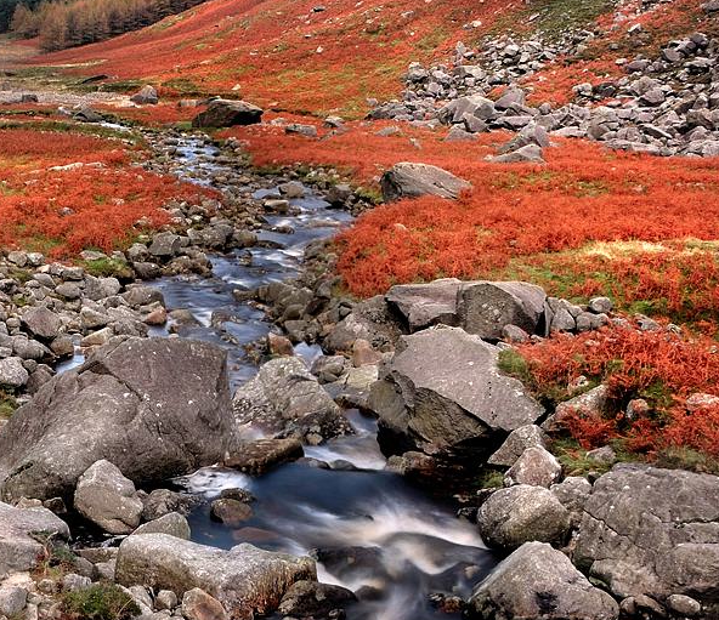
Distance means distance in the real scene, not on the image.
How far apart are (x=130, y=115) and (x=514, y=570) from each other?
62862 millimetres

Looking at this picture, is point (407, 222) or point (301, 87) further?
point (301, 87)

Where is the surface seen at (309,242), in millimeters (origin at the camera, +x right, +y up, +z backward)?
(-2088, 2798, -30480)

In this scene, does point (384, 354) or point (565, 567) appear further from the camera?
point (384, 354)

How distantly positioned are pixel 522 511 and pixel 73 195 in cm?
2571

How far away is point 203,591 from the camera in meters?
9.48

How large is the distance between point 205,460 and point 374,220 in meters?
17.0

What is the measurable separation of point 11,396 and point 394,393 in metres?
8.63

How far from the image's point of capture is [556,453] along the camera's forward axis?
13748 millimetres

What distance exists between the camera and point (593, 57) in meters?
59.0

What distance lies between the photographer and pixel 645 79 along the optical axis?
5167 cm

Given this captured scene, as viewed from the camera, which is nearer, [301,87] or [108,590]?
[108,590]

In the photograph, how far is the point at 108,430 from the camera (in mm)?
12691

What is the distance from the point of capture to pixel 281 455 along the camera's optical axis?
14.5 meters

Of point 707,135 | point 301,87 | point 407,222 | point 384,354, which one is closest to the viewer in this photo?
point 384,354

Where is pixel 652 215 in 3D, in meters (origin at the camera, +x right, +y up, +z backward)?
(10.21, 3.29, -25.95)

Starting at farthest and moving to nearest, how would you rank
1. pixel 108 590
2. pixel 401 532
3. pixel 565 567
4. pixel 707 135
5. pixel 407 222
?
pixel 707 135
pixel 407 222
pixel 401 532
pixel 565 567
pixel 108 590

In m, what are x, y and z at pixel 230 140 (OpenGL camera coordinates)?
(-9.10, 11.93, -52.06)

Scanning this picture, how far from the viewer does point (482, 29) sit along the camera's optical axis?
71.2 meters

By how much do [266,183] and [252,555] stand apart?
31885 mm

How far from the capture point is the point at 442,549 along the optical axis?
12226mm

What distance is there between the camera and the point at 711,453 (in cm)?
1258

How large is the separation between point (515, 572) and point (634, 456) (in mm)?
4137
